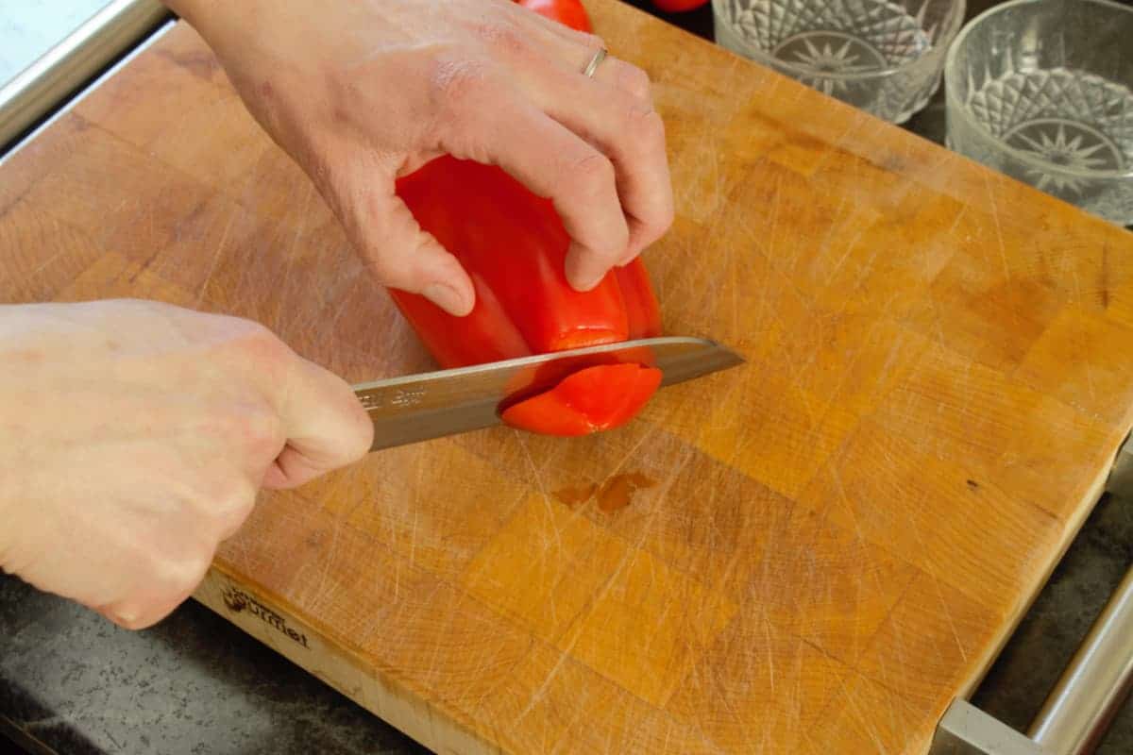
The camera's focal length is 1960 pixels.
What distance is the kitchen knife from the camera at?
0.750 m, roughly.
